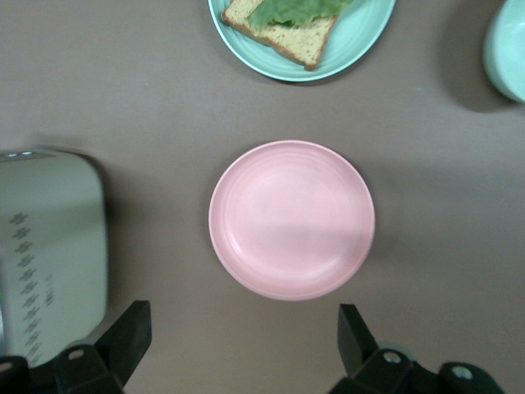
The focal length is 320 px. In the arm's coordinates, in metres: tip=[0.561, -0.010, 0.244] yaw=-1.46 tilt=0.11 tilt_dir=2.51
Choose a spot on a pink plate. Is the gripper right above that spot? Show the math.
Pink plate: at (292, 207)
Going straight down, the gripper lands at: (271, 216)
Gap right in the picture ≈ 0.025 m
Gap up in the picture ≈ 0.011 m
Picture right, in the arm's axes = (cos(yaw), sin(yaw)) = (cos(-1.46), sin(-1.46)) = (0.111, -0.994)
Picture up, in the arm's axes = (-sin(yaw), cos(yaw)) = (0.994, 0.111)
Move = gap right × picture right + gap up × picture up = 0.025 × (0.111, -0.994) + 0.011 × (0.994, 0.111) = (0.014, -0.024) m
Target = tip + move = (0.561, -0.010) + (0.014, -0.024) = (0.575, -0.034) m
Length of the move = √(0.014² + (-0.024)²) = 0.028 m
Lined up (within 0.02 m)? 0.028 ≥ 0.02, so no
